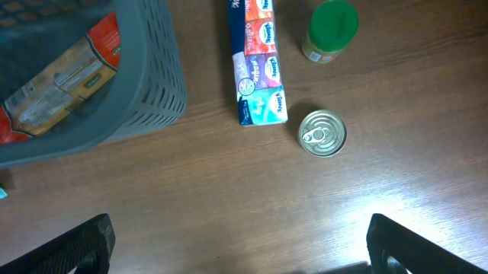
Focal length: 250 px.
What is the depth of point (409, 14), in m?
0.420
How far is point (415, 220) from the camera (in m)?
0.411
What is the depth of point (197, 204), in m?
0.438
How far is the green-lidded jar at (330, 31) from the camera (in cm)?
35.7
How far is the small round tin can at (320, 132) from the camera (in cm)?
39.6
